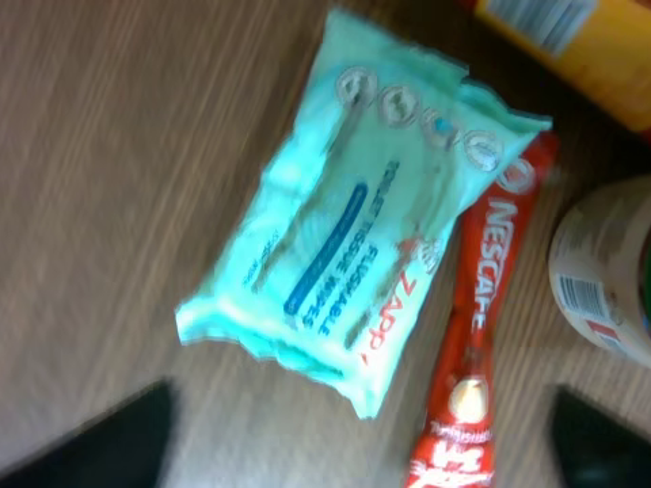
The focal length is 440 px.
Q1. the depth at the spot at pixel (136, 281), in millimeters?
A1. 183 millimeters.

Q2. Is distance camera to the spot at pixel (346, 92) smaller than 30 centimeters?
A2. Yep

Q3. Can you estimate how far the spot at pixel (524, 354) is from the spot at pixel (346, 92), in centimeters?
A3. approx 12.4 centimeters

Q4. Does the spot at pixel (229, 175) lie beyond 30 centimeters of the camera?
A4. Nope

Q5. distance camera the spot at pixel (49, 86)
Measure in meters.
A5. The spot at pixel (49, 86) sits about 0.184 meters away.

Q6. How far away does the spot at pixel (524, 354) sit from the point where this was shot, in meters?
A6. Roughly 0.173 meters from the viewpoint.

